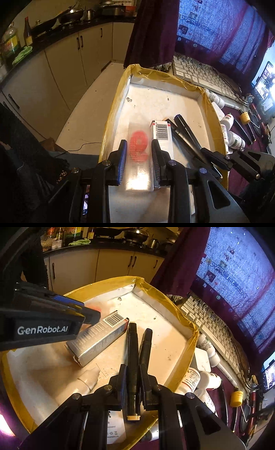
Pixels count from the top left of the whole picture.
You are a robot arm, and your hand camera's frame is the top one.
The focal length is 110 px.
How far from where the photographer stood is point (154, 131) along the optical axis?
0.139 m

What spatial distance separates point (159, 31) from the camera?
0.601ft

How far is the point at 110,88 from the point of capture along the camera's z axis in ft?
3.994

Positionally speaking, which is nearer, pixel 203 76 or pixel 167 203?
pixel 167 203

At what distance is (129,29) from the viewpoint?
1081 mm

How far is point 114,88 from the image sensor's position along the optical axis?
48.38 inches

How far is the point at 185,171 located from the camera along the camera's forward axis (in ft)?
0.209

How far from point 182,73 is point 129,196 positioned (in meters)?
0.293

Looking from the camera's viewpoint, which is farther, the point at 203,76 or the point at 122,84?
the point at 203,76

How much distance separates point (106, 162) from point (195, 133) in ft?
0.565

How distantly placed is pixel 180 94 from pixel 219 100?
0.413 feet

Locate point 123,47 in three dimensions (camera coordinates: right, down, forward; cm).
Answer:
(-22.1, -102.2, 132.9)

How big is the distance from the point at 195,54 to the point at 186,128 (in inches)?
10.06

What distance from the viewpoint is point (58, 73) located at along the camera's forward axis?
1.955ft

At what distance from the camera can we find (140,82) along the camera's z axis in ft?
0.682

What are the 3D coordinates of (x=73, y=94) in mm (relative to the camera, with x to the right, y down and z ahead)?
(-644, -216, 902)

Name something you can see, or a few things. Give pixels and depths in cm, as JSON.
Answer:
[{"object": "barcode", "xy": [162, 132], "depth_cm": 14.0}, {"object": "white keyboard", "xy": [197, 75], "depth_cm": 26.6}]

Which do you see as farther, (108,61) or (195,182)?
(108,61)
